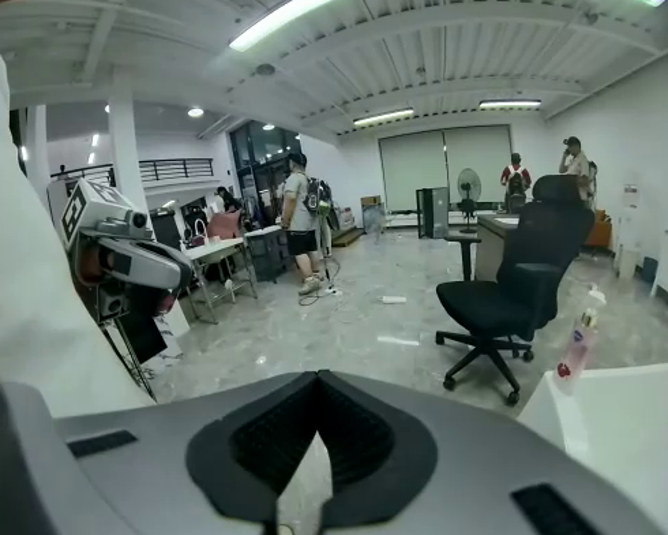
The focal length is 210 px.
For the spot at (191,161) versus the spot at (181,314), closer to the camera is the spot at (181,314).
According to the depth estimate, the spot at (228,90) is 2.13 m from the camera.
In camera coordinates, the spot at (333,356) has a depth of 1.35 m.
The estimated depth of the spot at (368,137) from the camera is 4.99 m.
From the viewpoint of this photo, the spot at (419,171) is 4.95 m away.
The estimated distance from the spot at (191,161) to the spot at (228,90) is 5.82 m.
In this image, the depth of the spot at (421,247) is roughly 3.62 m.
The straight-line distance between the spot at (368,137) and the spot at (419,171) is 1.59 m.
